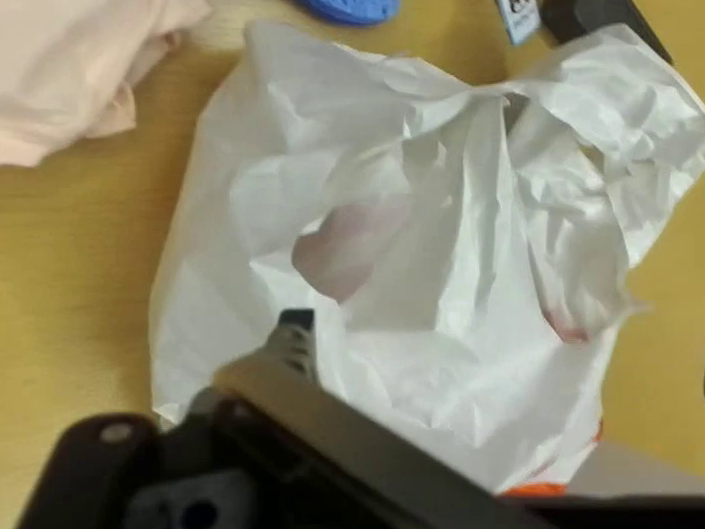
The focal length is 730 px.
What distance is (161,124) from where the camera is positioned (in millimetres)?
376

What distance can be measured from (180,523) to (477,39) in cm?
43.2

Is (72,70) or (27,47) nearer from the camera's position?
(27,47)

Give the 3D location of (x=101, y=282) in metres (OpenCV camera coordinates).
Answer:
(-0.127, 0.009, 0.378)

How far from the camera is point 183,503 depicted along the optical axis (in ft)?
0.343

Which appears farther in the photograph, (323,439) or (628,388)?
(628,388)

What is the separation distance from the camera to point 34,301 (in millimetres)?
362

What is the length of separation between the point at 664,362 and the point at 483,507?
0.684 meters

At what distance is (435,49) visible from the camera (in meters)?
0.463

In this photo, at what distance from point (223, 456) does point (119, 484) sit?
0.019 m

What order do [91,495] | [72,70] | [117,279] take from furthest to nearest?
[117,279]
[72,70]
[91,495]

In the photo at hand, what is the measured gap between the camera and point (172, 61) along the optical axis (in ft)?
1.216

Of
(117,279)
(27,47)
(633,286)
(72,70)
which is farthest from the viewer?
(633,286)

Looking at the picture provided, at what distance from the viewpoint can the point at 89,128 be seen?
0.312 metres

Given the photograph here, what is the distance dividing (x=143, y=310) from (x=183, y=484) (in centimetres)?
30.4

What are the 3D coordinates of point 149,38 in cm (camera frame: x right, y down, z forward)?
(-9.2, -10.3, 33.3)

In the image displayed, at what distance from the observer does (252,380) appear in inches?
4.47

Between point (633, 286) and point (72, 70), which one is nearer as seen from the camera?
point (72, 70)

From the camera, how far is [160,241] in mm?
390

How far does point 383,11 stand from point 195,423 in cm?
34.4

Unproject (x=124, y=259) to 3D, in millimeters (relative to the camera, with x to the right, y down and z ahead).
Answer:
(-117, -3, 382)

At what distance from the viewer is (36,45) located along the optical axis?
26.8cm

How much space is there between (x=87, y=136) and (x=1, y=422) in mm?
147
